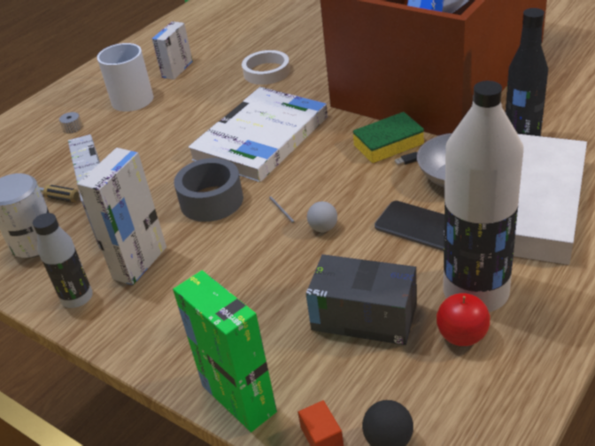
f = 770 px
Q1. depth from camera for the box at (x=123, y=215)
(in cm) A rough figure will do. Spell it out.
A1. one hundred five centimetres

Q2. Camera distance of the phone at (x=413, y=224)? (in cm) A rough figure will do. Spell it out.
A2. one hundred thirteen centimetres

Q3. Quick one: the surface at (x=228, y=323) nearer the lens than the surface at (x=262, y=155)?
A3. yep

Q4. Estimate the real-world distance between the gear at (x=71, y=122) and the box at (x=123, y=215). (in cm) A rough figure will do. Spell it out.
A4. forty-five centimetres

Q5. Say which is more distant from the camera: the surface at (x=469, y=0) or the surface at (x=341, y=321).
A5. the surface at (x=469, y=0)

Q6. Depth estimate for the mug at (x=126, y=77), please. (in cm) A rough figure will do. Spell it out.
A6. one hundred forty-three centimetres

Q7. Where along the depth axis is the gear at (x=71, y=122), counting from the camera? (in cm) A rough figure will do. Spell it out.
A7. one hundred forty-two centimetres

